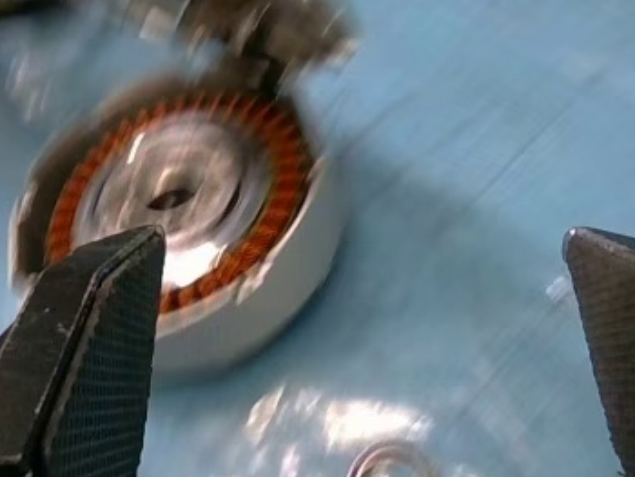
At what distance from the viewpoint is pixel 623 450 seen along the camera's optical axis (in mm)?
91

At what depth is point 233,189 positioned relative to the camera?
0.187 metres

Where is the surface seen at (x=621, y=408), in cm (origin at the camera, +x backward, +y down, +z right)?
(-9.1, 2.1, 3.7)

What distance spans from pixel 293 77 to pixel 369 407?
9.1 centimetres

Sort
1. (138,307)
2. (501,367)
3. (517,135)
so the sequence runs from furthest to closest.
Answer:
(517,135), (501,367), (138,307)

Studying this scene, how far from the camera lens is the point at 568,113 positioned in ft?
0.700

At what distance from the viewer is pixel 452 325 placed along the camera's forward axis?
0.597 feet

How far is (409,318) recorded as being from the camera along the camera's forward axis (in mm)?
186

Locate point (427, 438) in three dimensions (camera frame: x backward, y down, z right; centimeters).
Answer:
(-16.7, 4.5, 2.5)

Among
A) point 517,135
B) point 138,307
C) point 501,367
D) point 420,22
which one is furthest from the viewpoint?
point 420,22

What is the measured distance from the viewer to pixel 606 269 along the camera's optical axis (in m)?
0.095

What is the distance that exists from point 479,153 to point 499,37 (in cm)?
5.3

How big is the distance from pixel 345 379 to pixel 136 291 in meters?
0.100

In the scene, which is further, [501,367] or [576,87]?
[576,87]

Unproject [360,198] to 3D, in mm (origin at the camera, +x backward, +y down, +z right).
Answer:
(-213, -12, 13)

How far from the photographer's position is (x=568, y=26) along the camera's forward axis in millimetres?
235

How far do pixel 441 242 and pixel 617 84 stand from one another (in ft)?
0.246

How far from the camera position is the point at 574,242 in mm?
105

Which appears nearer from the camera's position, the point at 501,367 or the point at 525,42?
the point at 501,367

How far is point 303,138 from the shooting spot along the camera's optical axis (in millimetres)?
189

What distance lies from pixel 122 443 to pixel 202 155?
0.124 metres

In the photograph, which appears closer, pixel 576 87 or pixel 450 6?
pixel 576 87
